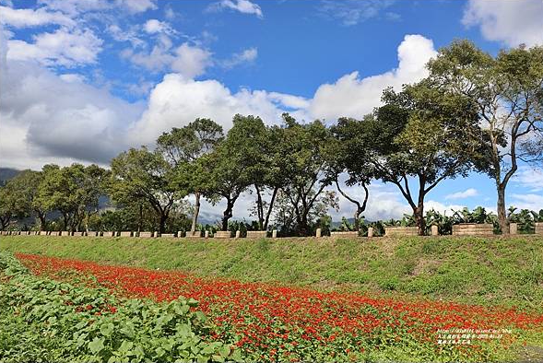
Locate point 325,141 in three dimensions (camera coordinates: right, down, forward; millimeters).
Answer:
(4665, -3440, 36550)

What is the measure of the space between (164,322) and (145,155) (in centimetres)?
4253

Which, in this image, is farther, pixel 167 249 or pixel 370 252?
pixel 167 249

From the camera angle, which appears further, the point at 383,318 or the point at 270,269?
the point at 270,269

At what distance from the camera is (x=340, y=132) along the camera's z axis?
3539 cm

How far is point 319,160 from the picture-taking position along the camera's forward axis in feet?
121

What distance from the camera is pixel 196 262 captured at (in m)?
30.0

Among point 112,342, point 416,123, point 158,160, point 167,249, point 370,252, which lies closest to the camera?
point 112,342

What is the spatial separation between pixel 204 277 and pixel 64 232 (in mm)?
46739

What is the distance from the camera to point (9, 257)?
87.5 ft

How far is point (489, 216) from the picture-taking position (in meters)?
32.3

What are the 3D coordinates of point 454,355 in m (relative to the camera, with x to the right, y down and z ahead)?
(3.73, 3.53, 8.67)

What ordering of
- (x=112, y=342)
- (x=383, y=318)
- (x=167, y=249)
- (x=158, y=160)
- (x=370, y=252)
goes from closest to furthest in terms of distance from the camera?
(x=112, y=342) < (x=383, y=318) < (x=370, y=252) < (x=167, y=249) < (x=158, y=160)

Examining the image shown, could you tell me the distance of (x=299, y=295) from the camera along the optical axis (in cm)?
1495

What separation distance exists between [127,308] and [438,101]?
2393 centimetres

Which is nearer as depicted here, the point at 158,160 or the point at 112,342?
the point at 112,342

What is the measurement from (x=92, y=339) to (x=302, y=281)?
15562 millimetres

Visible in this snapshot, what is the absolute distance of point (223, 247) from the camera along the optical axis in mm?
31390

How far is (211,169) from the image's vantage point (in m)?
42.8

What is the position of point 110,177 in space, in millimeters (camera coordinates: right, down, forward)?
(-21394, -552, 56553)

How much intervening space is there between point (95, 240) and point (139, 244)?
9361mm

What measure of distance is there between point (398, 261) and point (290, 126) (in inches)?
825

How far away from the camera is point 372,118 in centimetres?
3464
